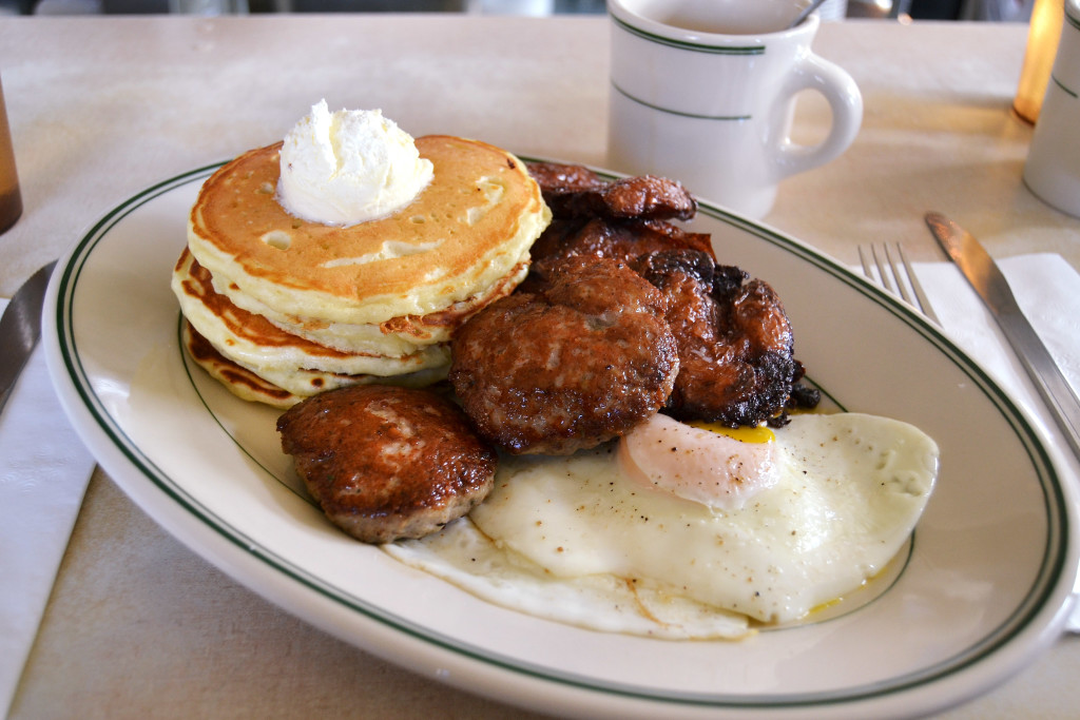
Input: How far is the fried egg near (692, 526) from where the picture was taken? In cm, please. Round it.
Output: 31 cm.
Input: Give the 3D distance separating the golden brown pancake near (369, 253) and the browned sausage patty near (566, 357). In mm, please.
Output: 64 mm.
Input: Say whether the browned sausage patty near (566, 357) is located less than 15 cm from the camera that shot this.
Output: No.
